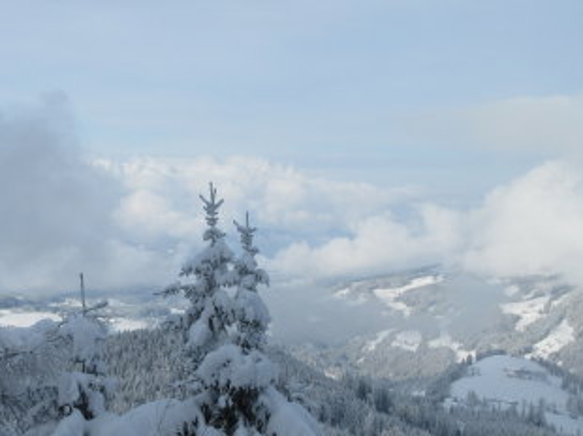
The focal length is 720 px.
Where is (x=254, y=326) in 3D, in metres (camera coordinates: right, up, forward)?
(-0.55, -1.59, 10.48)

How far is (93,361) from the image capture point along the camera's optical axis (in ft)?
30.0

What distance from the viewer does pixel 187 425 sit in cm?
992

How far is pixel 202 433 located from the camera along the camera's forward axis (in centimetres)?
967

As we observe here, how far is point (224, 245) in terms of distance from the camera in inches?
422

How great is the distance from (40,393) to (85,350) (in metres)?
1.37

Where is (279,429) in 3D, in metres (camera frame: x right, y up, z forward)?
(-0.17, -2.91, 9.75)

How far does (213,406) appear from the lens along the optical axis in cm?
1007

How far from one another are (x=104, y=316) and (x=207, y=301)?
1.54 meters

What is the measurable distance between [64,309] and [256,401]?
297 centimetres

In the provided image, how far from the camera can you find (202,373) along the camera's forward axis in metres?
9.71

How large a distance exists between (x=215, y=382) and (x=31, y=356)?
2.52 m

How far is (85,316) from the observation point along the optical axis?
9.22 m

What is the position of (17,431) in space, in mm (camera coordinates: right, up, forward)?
(-4071, -3187, 10152)

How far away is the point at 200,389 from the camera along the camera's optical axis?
1024 centimetres

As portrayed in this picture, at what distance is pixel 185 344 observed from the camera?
1069 cm

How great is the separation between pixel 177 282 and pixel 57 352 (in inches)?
89.0
